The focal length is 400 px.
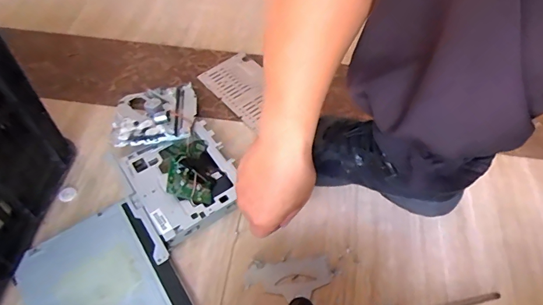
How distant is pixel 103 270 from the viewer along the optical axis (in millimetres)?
464

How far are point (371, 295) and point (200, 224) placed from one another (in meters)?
0.21

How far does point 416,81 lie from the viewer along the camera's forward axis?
30.5cm

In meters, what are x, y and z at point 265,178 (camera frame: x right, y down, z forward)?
(-0.005, 0.026, 0.391)

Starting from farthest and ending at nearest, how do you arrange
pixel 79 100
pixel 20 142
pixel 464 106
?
pixel 79 100, pixel 20 142, pixel 464 106

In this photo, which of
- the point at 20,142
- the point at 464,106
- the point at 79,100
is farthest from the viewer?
the point at 79,100

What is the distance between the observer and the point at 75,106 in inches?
24.52

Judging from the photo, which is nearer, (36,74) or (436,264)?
(436,264)

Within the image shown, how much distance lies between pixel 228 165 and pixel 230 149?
0.06m

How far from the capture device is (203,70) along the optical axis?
26.20 inches

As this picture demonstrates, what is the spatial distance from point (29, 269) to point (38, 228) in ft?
0.17

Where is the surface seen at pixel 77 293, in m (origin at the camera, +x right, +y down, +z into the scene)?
(-0.218, 0.158, 0.448)

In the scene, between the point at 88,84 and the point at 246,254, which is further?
the point at 88,84

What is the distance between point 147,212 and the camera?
0.48 m

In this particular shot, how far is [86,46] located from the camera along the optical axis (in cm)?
70.4

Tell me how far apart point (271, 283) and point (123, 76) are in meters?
0.41

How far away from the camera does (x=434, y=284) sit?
1.513 ft

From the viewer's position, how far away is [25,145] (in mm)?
460

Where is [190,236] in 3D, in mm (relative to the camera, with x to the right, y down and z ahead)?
(-99, 102, 488)

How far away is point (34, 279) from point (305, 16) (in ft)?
1.36

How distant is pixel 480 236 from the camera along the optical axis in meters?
0.50

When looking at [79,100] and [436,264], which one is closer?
[436,264]

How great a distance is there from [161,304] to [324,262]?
0.19m
